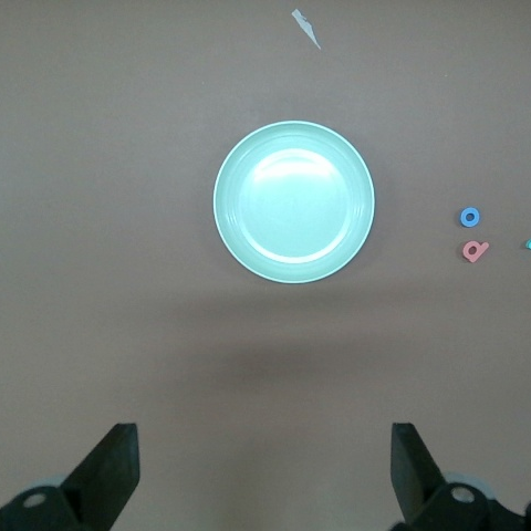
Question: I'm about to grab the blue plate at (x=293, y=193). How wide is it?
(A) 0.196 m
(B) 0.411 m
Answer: A

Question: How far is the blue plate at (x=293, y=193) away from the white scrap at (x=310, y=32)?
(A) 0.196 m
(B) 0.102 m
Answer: A

